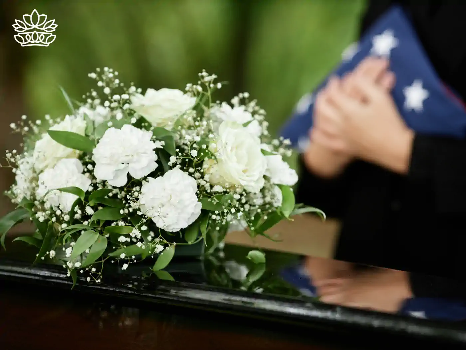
real length of the green foliage at (73, 140) (centimetres)?
6.0 cm.
How far off is the green foliage at (73, 140) from whoever took this picture (centimetres)?
86.1 cm.
